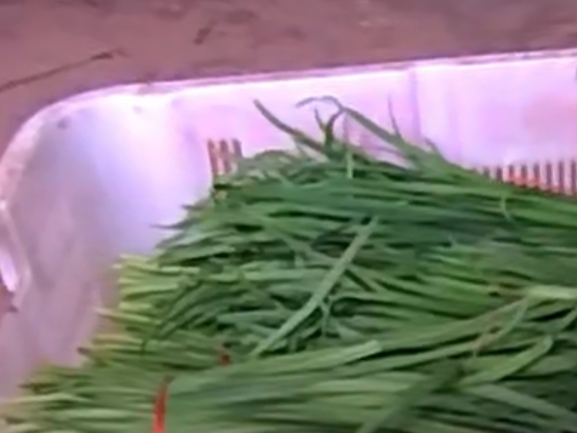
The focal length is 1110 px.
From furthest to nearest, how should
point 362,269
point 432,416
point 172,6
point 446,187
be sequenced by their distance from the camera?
point 172,6 → point 446,187 → point 362,269 → point 432,416

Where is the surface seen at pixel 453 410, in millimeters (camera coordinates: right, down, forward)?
(101, 119, 683)

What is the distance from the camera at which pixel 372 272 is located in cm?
78.7

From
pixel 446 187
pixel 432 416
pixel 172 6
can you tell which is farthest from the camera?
pixel 172 6

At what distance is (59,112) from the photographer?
875mm

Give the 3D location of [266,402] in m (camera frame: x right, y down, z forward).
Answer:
(-0.013, 0.117, 0.715)

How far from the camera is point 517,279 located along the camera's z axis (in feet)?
2.629

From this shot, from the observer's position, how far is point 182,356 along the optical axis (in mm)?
876

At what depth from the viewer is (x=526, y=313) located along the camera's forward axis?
73.1 centimetres

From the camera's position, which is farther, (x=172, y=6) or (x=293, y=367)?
(x=172, y=6)

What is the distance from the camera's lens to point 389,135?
891mm

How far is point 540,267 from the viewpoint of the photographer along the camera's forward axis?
0.816 meters

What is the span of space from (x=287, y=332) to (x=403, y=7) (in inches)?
39.57

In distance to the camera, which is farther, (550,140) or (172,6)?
(172,6)

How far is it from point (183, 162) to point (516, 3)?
0.970m

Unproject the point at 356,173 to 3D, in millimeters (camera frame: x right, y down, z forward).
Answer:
(55, -34, 894)

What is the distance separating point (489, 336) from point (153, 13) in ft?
3.863

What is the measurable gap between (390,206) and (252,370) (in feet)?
0.629

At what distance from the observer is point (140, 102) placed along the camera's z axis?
899 millimetres

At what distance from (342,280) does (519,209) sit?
0.589 feet

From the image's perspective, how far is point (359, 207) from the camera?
2.782 ft

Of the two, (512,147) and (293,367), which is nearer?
(293,367)

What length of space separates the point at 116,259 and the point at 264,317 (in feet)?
0.601
